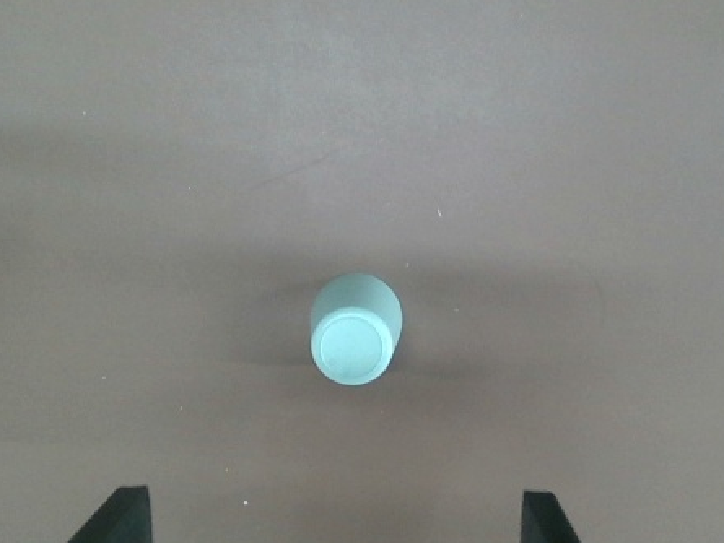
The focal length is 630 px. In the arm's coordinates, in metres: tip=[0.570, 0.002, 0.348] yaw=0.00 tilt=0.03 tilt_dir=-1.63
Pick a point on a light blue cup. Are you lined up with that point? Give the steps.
Light blue cup: pixel (357, 314)
Spot straight below the gripper: (365, 306)
Offset right in the image: about -0.006 m
Offset up in the image: about -0.004 m
Image right, in the arm's axes = (cos(yaw), sin(yaw)) = (cos(0.00), sin(0.00)) = (1.000, 0.000)
Image up, in the arm's axes = (-sin(yaw), cos(yaw)) = (0.000, 1.000)
Move = offset right * image right + offset up * image up = -0.006 * (1.000, 0.000) + (-0.004) * (0.000, 1.000) = (-0.006, -0.004) m
New position = tip + move = (0.570, 0.002) + (-0.006, -0.004) = (0.564, -0.002) m
Distance to move = sqrt((-0.006)^2 + (-0.004)^2) = 0.007 m
Lined up (within 0.02 m)? 0.007 < 0.02, so yes
